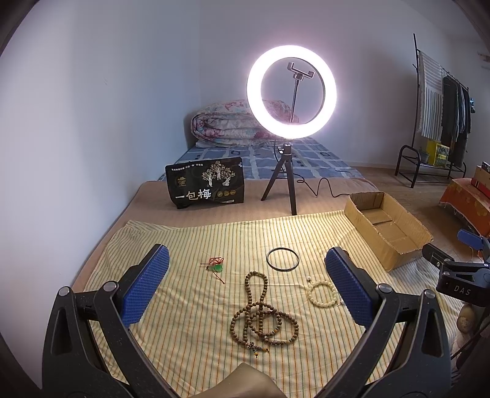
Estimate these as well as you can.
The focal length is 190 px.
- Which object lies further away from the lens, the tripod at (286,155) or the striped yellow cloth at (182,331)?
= tripod
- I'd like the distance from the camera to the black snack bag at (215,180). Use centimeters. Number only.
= 55.7
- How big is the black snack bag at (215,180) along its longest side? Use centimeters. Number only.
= 23.2
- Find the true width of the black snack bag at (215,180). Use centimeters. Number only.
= 11.9
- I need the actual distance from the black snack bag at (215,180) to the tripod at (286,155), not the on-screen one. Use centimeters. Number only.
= 22.1
